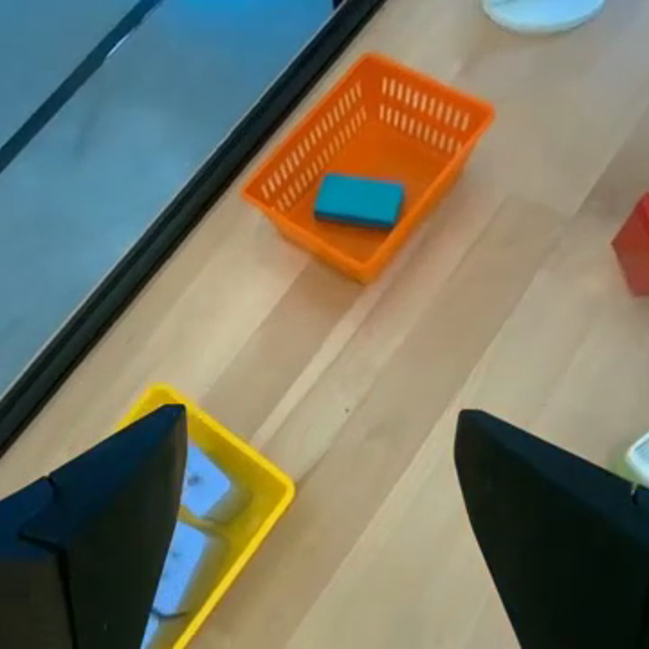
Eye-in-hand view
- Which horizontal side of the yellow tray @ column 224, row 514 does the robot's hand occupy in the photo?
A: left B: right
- B
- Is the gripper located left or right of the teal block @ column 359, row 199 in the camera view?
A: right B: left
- B
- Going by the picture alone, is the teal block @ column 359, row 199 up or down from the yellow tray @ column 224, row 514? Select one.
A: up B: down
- A
